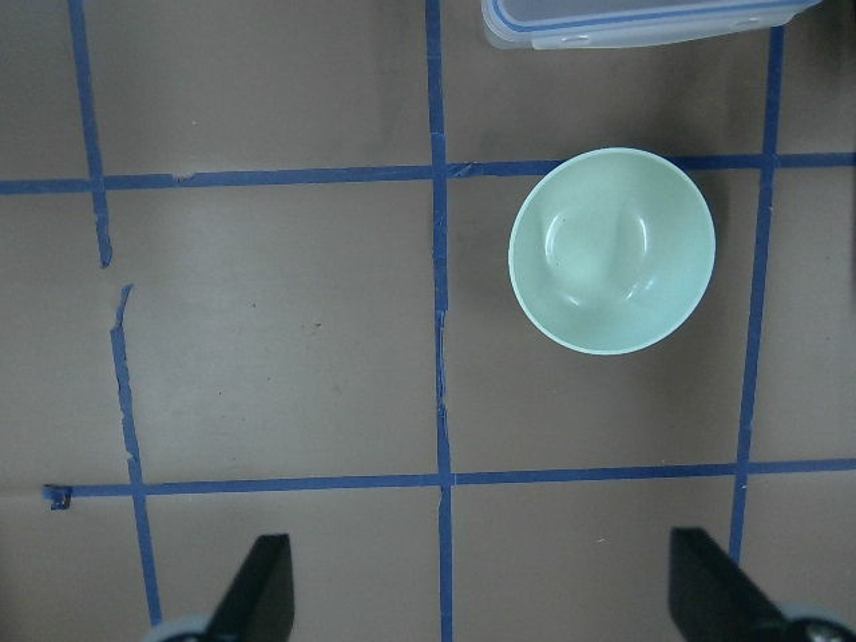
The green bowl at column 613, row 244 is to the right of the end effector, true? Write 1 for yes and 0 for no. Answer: 1
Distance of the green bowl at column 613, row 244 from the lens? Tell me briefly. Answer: Close to 17.8 in.
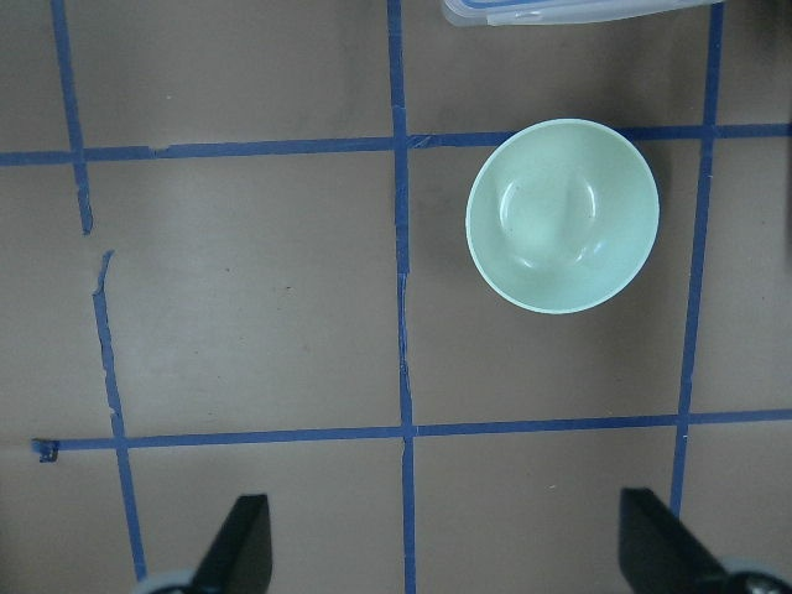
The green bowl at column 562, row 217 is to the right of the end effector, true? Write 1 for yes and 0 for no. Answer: 1
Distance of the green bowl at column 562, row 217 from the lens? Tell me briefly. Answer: Close to 17.6 in.
